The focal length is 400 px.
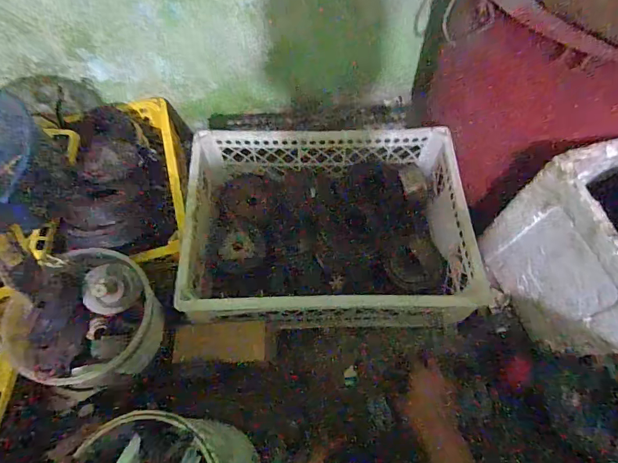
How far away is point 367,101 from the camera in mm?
861

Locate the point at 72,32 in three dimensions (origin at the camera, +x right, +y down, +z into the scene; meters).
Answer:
(-0.350, -0.295, 0.595)

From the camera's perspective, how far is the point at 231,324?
60.0cm

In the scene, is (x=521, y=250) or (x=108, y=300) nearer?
(x=108, y=300)

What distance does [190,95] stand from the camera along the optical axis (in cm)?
73.2

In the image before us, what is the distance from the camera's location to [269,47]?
70.3cm

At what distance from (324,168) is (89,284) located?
402 mm

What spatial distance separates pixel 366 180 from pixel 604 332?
399 mm

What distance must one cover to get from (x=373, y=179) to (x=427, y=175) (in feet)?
0.296

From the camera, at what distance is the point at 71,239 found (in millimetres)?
514

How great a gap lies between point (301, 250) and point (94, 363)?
341 mm

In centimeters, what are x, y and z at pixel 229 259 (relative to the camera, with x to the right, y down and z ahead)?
(-12.3, 4.3, 62.4)

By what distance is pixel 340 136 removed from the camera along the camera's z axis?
68.7cm

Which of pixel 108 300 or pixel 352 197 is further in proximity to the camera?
pixel 352 197

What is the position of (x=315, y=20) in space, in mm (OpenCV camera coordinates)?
(10, -361, 688)

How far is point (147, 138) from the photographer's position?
0.702m

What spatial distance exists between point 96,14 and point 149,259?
369 mm

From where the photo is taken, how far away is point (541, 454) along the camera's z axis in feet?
1.823

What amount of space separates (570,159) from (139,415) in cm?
59.2

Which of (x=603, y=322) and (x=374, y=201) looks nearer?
(x=603, y=322)

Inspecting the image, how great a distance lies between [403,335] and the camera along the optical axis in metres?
0.652

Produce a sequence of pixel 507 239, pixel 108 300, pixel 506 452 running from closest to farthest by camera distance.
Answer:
1. pixel 108 300
2. pixel 506 452
3. pixel 507 239

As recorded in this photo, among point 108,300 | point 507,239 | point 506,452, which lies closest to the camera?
point 108,300
